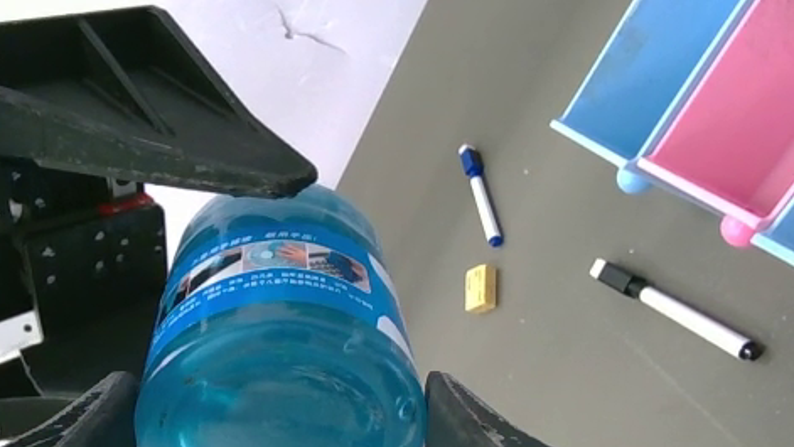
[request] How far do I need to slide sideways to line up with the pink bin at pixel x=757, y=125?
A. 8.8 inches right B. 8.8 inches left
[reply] A.
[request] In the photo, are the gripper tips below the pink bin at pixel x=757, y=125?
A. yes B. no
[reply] A.
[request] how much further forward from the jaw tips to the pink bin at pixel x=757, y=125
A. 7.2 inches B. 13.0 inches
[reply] A.
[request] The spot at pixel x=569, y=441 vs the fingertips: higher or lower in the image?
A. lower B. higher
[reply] A.
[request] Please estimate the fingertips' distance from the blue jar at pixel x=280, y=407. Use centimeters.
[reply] 1.5 centimeters
